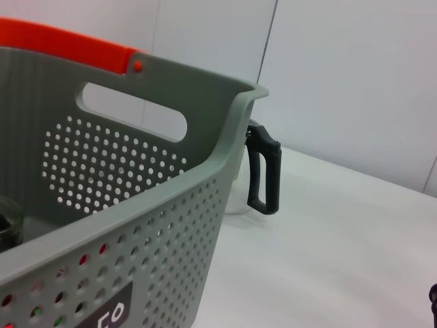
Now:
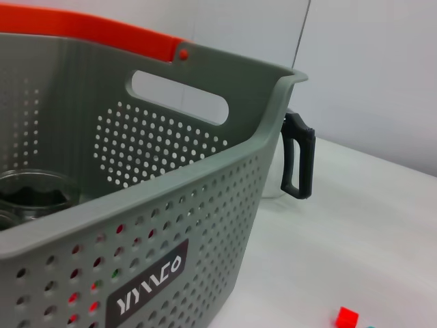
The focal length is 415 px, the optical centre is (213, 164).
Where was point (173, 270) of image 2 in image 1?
[114, 319]
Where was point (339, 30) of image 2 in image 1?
[304, 40]
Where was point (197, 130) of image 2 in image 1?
[154, 147]
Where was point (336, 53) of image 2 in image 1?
[302, 63]
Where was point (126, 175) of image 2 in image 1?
[78, 196]
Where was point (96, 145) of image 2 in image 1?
[45, 163]
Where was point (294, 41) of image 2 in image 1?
[260, 50]
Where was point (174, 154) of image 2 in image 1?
[130, 172]
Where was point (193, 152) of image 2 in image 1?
[150, 170]
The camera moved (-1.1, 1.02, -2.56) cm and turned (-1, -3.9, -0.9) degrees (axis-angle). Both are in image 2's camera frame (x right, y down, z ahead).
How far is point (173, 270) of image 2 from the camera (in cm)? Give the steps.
Same point in image 1: (114, 319)
Lens distortion: small
Corrected for the turn = (114, 319) rotated by (1, 3.9, 0.9) degrees = (142, 307)
Shift in y = 307 - 270 = 37 px
Pixels from centre = 307 - 164 = 143 px
Depth = (focal length · move down - pixels from centre · move ahead) / shift = (415 · 1.02 - 143 · (-2.56)) / 37 = (423.3 - (-366.08)) / 37 = 789.38 / 37 = 21.3 cm
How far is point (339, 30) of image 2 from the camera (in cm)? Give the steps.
Same point in image 1: (304, 40)
Lens distortion: small
Corrected for the turn = (304, 40) rotated by (1, 3.9, 0.9) degrees = (337, 31)
Shift in x = 337 - 339 = -2 px, too small to triangulate
Depth by eye ≈ 84.6 cm
